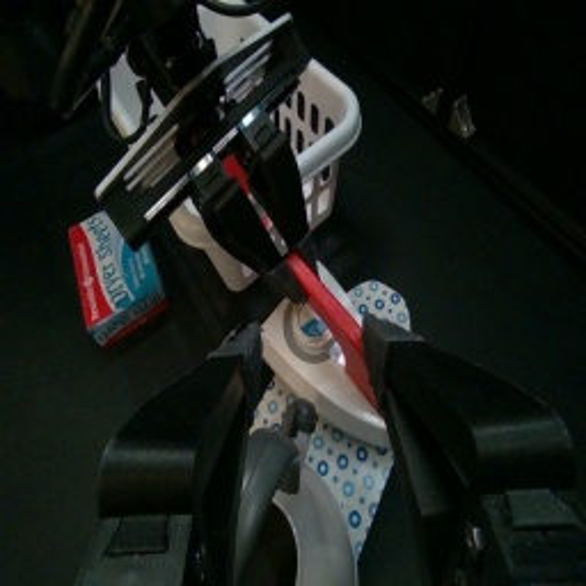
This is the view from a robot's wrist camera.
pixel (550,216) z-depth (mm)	334
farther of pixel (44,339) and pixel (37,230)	pixel (37,230)
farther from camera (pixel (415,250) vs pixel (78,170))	pixel (78,170)
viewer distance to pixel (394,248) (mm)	354
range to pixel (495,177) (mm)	360
